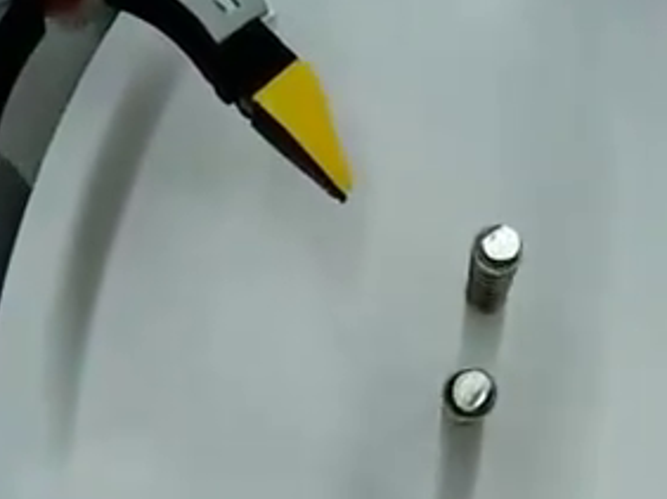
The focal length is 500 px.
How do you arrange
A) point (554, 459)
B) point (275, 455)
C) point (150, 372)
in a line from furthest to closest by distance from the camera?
point (150, 372) → point (275, 455) → point (554, 459)

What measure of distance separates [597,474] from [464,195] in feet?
0.421

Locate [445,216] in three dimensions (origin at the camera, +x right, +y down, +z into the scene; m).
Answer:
(0.046, -0.015, 0.208)

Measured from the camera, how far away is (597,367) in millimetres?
173

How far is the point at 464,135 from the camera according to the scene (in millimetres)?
221

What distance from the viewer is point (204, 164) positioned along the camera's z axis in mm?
245

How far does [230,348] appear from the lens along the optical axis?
0.681 feet

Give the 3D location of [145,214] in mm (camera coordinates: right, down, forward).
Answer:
(-95, -22, 243)

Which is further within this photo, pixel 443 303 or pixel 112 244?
pixel 112 244

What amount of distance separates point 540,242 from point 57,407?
0.241 metres

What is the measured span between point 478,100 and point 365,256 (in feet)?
0.309

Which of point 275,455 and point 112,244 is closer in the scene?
point 275,455

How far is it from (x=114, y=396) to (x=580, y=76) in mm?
271

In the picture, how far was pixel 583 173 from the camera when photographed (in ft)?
0.668

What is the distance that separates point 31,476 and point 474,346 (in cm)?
23.2

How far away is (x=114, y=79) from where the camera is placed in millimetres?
289

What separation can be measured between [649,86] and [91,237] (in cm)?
29.7

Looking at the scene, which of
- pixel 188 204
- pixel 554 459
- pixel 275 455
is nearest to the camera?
pixel 554 459

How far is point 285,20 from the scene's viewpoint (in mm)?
273

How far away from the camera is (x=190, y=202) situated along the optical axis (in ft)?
0.782

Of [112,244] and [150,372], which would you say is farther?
[112,244]

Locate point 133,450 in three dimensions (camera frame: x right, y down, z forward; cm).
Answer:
(-9.4, 8.3, 20.2)

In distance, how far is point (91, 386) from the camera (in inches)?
8.58
